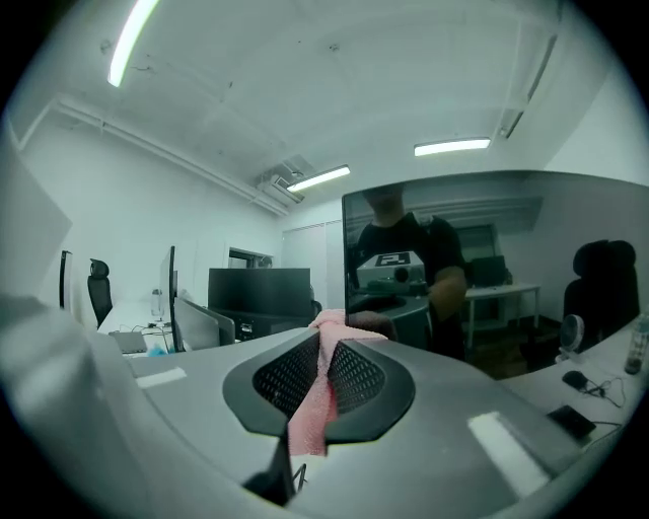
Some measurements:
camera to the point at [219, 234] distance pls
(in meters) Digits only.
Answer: 2.442
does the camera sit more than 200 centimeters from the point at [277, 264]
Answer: Yes.
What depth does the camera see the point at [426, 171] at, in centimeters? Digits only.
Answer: 228.5
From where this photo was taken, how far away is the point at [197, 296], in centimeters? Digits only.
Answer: 197.2
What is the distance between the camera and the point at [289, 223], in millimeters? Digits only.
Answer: 3560
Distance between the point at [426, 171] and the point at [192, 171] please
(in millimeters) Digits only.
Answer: 4158
